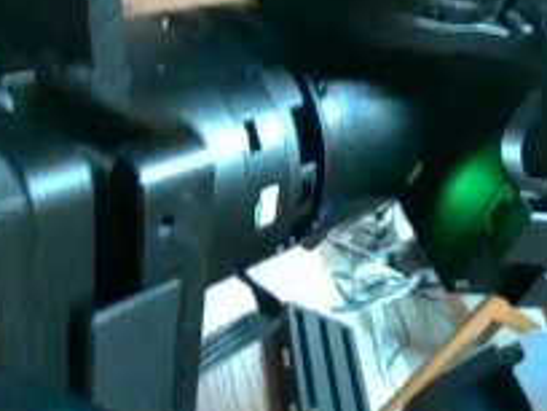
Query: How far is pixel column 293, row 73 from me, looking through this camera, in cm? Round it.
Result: 17
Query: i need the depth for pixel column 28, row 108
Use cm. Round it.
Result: 12
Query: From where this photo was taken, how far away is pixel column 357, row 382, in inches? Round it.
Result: 21
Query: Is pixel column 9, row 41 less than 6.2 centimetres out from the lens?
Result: No.
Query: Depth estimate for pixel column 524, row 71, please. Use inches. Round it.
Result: 7
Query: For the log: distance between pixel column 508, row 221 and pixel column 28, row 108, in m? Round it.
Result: 0.11
